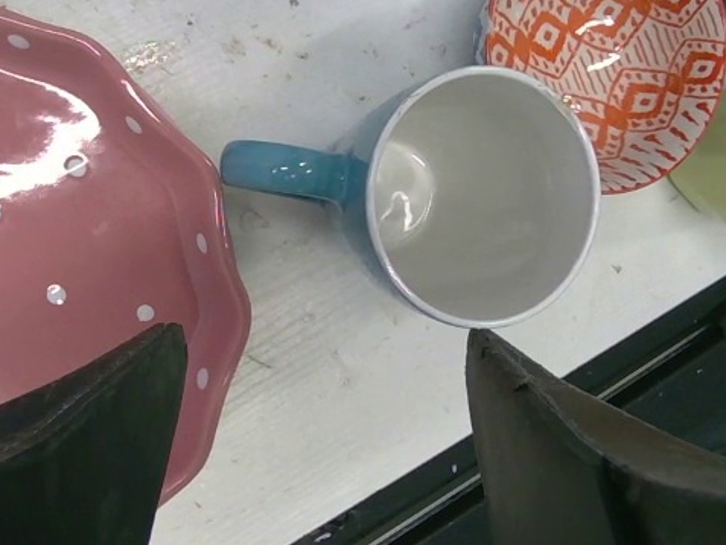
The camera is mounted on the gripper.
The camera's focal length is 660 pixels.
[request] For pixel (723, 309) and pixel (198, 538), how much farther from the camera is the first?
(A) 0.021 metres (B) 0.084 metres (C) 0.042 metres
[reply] B
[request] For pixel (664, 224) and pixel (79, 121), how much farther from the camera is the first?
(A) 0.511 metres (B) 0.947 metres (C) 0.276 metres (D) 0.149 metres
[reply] D
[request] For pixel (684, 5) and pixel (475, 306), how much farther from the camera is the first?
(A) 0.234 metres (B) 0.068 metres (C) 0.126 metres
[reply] B
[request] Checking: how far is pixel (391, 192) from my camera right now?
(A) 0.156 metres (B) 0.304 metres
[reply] B
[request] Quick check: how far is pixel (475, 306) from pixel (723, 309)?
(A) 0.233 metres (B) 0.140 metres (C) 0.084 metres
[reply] A
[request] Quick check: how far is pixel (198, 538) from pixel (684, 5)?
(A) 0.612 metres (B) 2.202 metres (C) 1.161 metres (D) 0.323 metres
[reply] D
